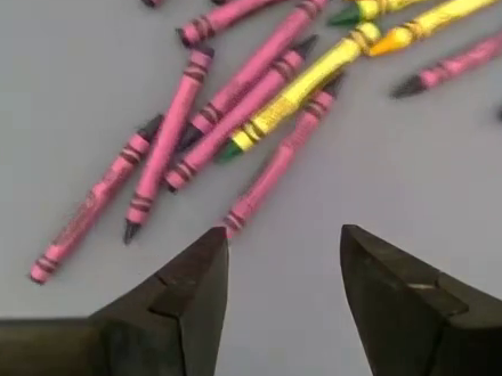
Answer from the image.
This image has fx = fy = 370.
Forward distance along the approach axis, fingertips to the yellow crayon located at (355, 45) in centimeters? Roughly is fine. -> about 7 cm
Please report the distance between the fingertips and the purple-pink crayon located at (202, 52). Give it in centimeters. Roughly is fine. -> about 9 cm
how do i move the hand so it points straight at the yellow crayon located at (355, 45), left/right and up/down
Give it in centimeters. Roughly is fine. -> right: 4 cm, up: 6 cm
Is the pink crayon located at (284, 70) on the gripper's line, within 2 cm? -> no
In the direction the gripper is pointing, how far off is the pink crayon located at (284, 70) in centimeters? Roughly is fine. -> about 7 cm
